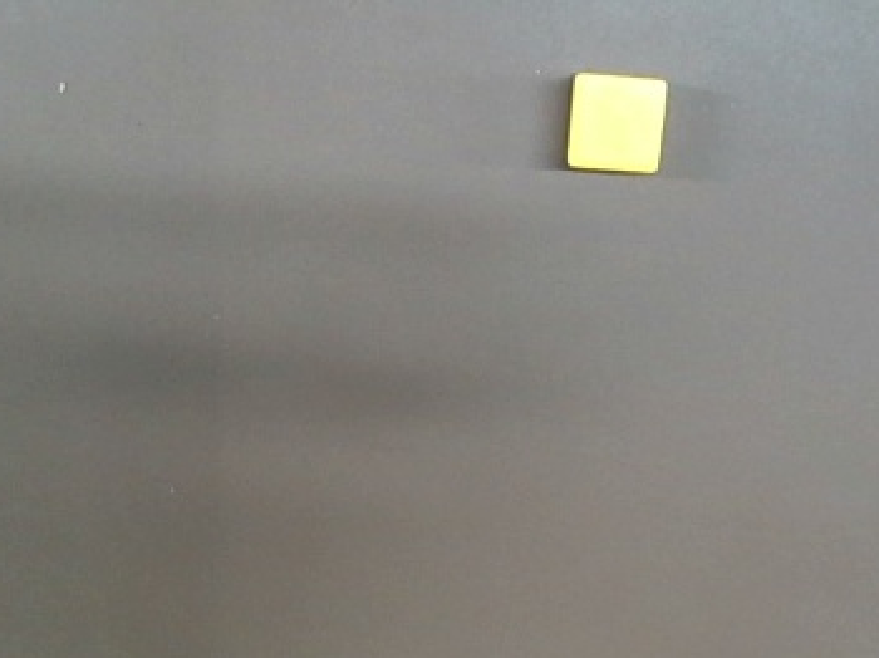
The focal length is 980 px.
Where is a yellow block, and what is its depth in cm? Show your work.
Location: (616, 126)
Opposite edges: (570, 119), (662, 128)
Apparent size = √((662 − 570)² + (128 − 119)²) = 92 px
Physical size ≈ 5.1 cm
Depth = focal length × physical size ÷ apparent size = 980 × 5.1 ÷ 92 = 54.3 cm
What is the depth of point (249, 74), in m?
0.576
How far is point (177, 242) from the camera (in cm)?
60.7
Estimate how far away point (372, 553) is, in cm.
65.6
